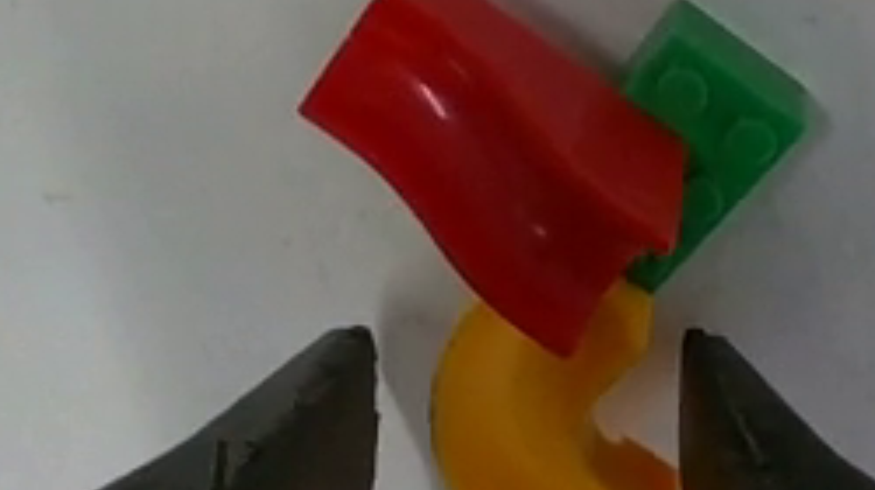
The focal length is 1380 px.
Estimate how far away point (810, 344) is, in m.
0.150
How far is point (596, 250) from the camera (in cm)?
12.0
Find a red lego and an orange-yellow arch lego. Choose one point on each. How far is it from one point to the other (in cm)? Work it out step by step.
Red lego: at (537, 180), depth ≈ 11.9 cm
Orange-yellow arch lego: at (547, 488), depth ≈ 14.1 cm
Offset across the image ≈ 3.1 cm
Depth offset = 14.1 - 11.9 = 2.2 cm
Straight-line distance = √(offset across the image² + depth offset²) = √(3.1² + 2.2²) = 3.8 cm
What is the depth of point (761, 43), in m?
0.134
